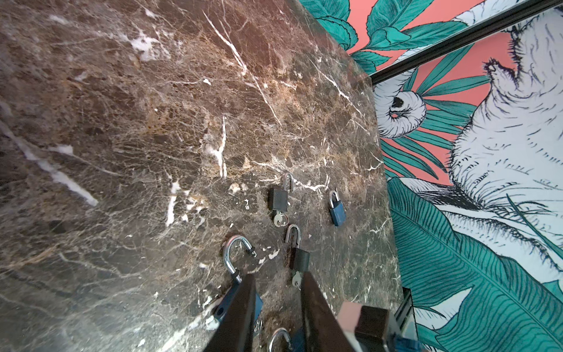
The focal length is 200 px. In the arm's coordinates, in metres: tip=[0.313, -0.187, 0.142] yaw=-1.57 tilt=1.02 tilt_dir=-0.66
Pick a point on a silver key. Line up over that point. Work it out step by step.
Silver key: at (280, 219)
Spot straight below the gripper: (173, 258)
Gap right in the image ≈ 0.134 m
Gap up in the image ≈ 0.037 m
Image right, in the arm's axes = (cos(yaw), sin(yaw)) = (cos(-1.57), sin(-1.57)) = (0.001, -1.000)
Image up, in the arm's axes = (-sin(yaw), cos(yaw)) = (1.000, 0.001)
Move = gap right * image right + gap up * image up = 0.134 * (0.001, -1.000) + 0.037 * (1.000, 0.001) = (0.037, -0.134) m
Target = tip + move = (0.313, -0.187) + (0.037, -0.134) = (0.350, -0.321) m
Distance to move = sqrt(0.037^2 + (-0.134)^2) = 0.139 m
Lined up to begin with (within 0.02 m)? 0.139 >= 0.02, so no
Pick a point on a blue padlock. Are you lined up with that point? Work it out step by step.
Blue padlock: at (337, 208)
Spot straight below the gripper: (173, 258)
Gap right in the image ≈ 0.284 m
Gap up in the image ≈ 0.060 m
Image right, in the arm's axes = (cos(yaw), sin(yaw)) = (cos(-1.57), sin(-1.57)) = (0.001, -1.000)
Image up, in the arm's axes = (-sin(yaw), cos(yaw)) = (1.000, 0.001)
Move = gap right * image right + gap up * image up = 0.284 * (0.001, -1.000) + 0.060 * (1.000, 0.001) = (0.060, -0.284) m
Target = tip + move = (0.313, -0.187) + (0.060, -0.284) = (0.373, -0.471) m
Distance to move = sqrt(0.060^2 + (-0.284)^2) = 0.290 m
Lined up (within 0.02 m)? 0.290 >= 0.02, so no
